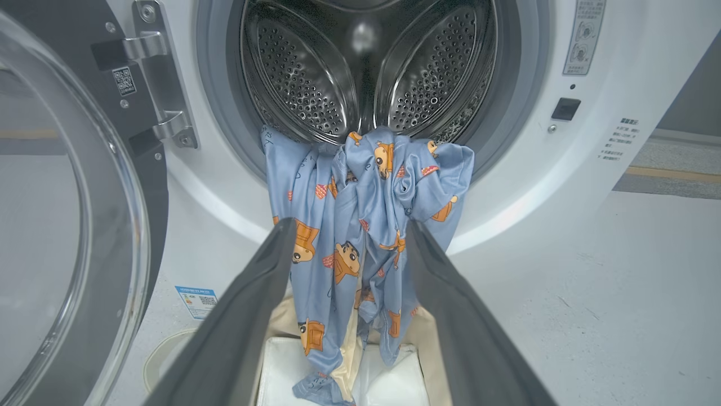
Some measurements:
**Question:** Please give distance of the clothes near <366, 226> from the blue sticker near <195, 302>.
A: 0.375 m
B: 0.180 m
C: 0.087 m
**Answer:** A

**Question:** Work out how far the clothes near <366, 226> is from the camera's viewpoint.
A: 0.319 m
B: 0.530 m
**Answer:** A

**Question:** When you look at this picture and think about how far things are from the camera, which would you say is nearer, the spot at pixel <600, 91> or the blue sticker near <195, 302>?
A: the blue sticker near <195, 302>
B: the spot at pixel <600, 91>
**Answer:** B

